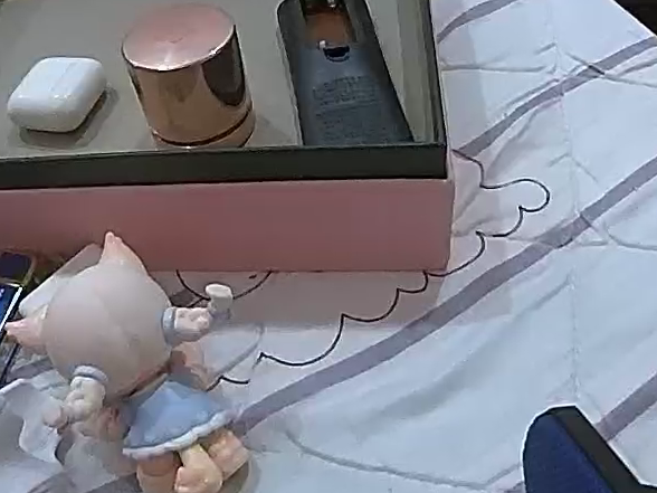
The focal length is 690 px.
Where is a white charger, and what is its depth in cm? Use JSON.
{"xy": [11, 492], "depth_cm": 18.2}
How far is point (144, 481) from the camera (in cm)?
20.2
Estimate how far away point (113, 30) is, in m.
0.378
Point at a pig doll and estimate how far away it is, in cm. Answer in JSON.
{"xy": [134, 347], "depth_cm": 19.3}
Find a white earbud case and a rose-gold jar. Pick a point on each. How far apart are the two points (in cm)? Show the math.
White earbud case: pixel (56, 92), depth ≈ 31.4 cm
Rose-gold jar: pixel (187, 78), depth ≈ 26.0 cm
Gap in the image plane ≈ 6.6 cm
Depth gap = 31.4 - 26.0 = 5.4 cm
Distance = √(gap in the image plane² + depth gap²) = √(6.6² + 5.4²) = 8.5 cm
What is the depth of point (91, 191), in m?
0.236
